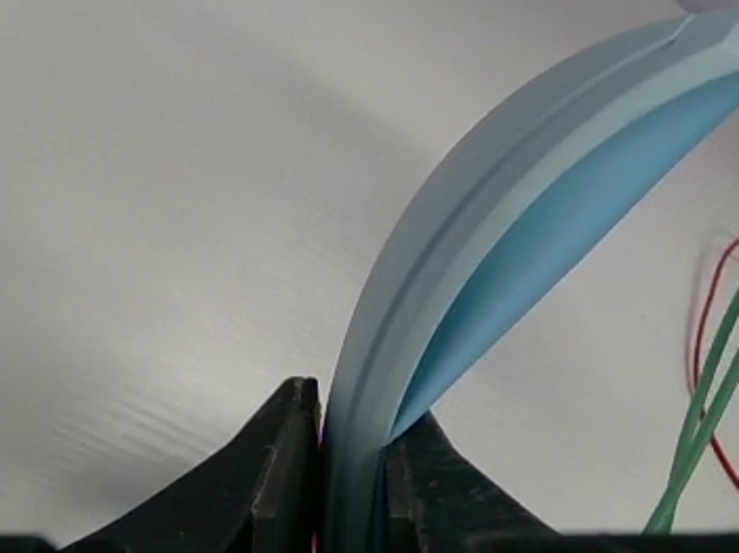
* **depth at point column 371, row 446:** 11 cm.
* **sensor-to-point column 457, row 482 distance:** 9 cm.
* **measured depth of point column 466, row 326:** 12 cm.
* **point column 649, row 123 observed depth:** 12 cm.
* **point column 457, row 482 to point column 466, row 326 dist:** 3 cm.
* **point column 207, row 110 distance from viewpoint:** 33 cm.
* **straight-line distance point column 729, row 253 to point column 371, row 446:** 41 cm.
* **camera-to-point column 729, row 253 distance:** 47 cm.
